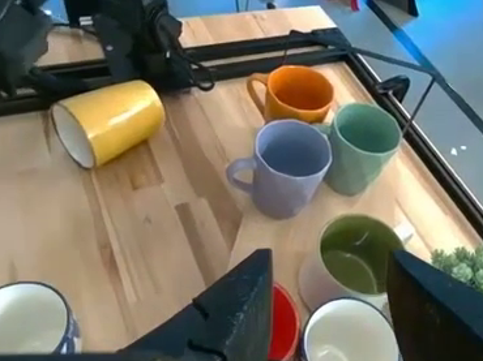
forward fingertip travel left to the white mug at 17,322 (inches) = 8.3
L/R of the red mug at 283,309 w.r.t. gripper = left
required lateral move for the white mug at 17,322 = left
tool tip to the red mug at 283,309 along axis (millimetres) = 209
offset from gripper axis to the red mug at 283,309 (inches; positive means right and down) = (-0.9, 6.5)
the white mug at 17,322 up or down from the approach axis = down
